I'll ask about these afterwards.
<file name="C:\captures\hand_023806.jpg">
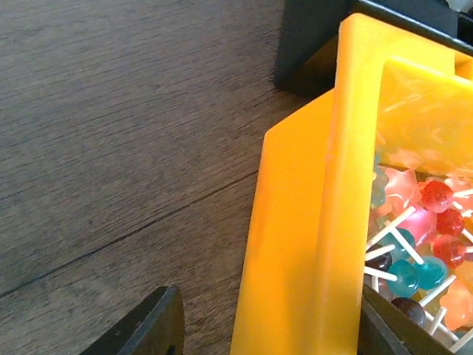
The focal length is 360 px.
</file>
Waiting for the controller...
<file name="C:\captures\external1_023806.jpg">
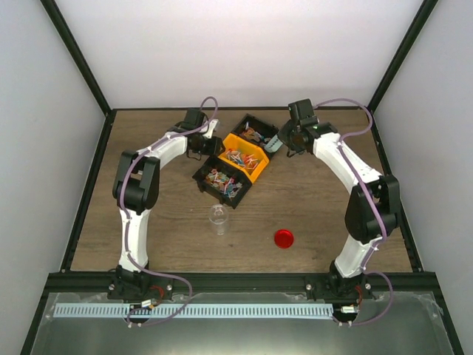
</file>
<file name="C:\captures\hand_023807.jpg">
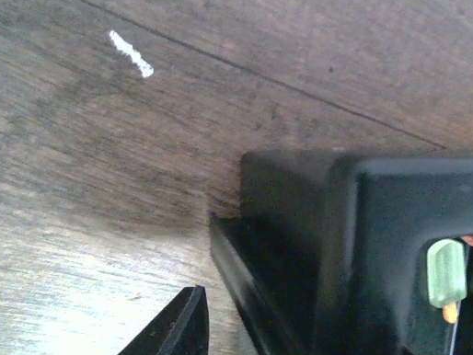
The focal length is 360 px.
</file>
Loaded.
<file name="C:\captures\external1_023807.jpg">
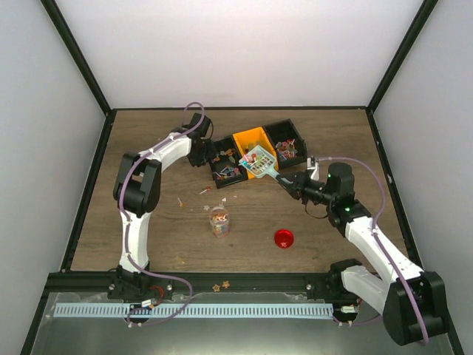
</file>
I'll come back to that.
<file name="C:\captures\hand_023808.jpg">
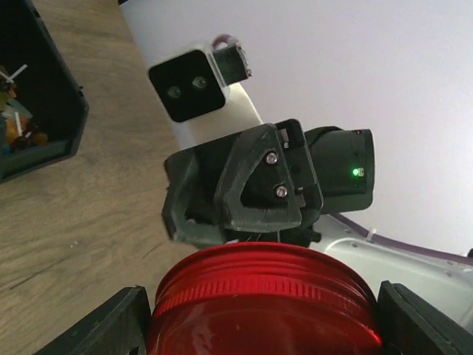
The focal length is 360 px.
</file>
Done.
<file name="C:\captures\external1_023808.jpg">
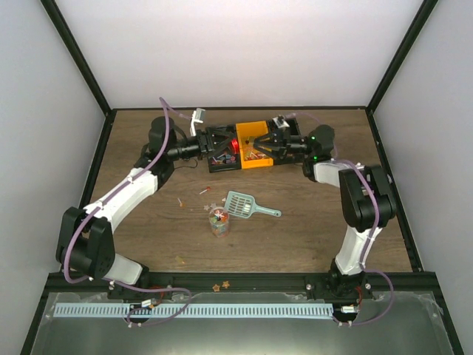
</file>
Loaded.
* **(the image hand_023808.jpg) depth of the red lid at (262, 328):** 7.8 centimeters
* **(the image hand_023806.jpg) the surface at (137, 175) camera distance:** 13.9 centimeters
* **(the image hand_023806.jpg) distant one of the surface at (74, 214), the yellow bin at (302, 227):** the surface at (74, 214)
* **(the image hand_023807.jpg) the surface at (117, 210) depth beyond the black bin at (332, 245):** 5.7 centimeters
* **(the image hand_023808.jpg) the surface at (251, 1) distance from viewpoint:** 69.4 centimeters
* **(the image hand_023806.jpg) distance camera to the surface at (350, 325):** 7.1 centimeters
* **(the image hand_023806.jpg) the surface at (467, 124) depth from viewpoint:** 10.9 centimeters
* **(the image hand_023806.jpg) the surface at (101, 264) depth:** 13.2 centimeters
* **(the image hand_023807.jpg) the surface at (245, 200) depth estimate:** 11.3 centimeters
